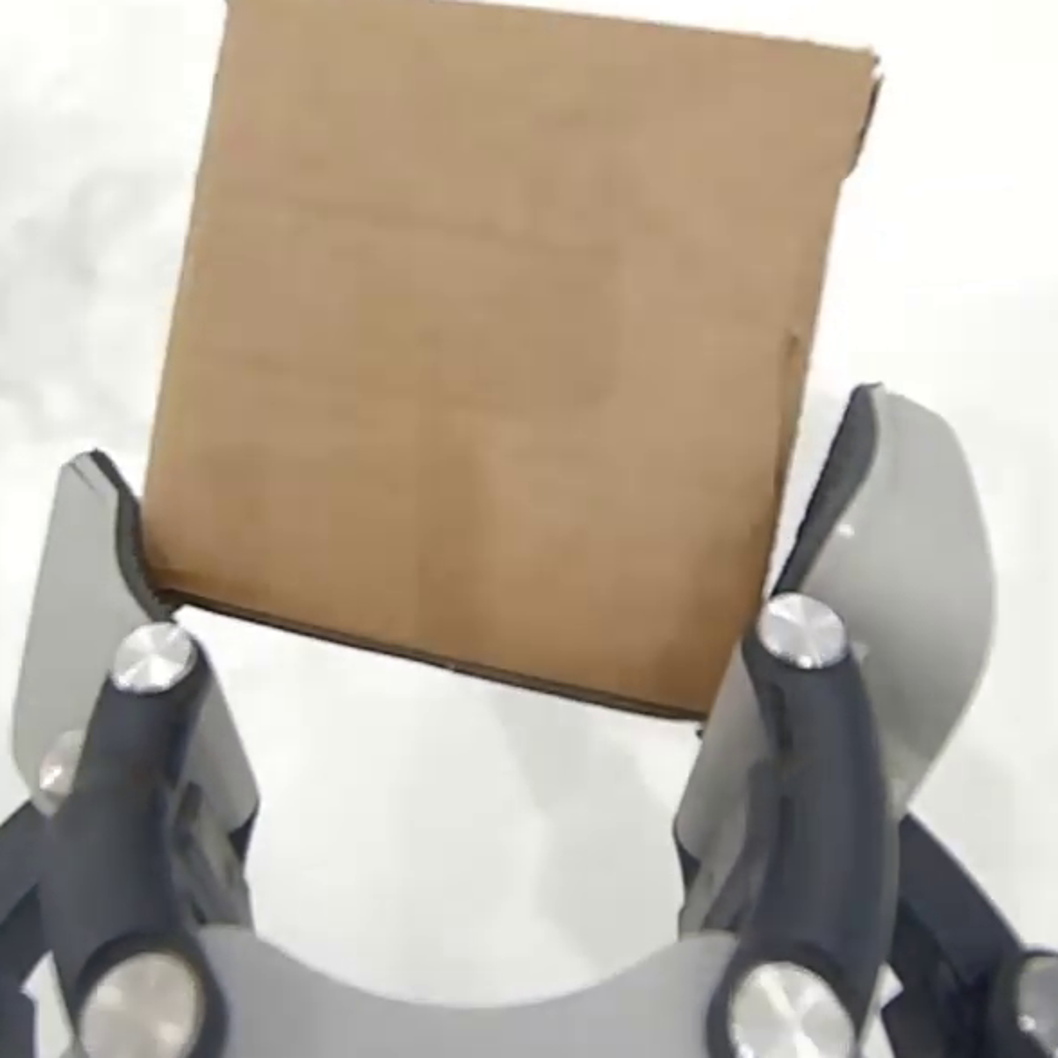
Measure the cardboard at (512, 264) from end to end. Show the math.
Real span ≈ 7.4 cm
Opposite edges: (441, 661), (557, 14)
Span in the image = √((557 - 441)² + (661 - 14)²) = 657 px
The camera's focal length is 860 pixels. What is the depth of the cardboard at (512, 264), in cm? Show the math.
Depth = focal length × real span / span in the image = 860 × 7.4 / 657 = 9.7 cm
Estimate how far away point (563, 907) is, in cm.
22.5
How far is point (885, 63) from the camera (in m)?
0.26
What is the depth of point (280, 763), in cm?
26.4
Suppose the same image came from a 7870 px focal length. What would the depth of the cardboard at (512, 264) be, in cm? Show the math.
Depth = focal length × real span / span in the image = 7870 × 7.4 / 657 = 88.6 cm
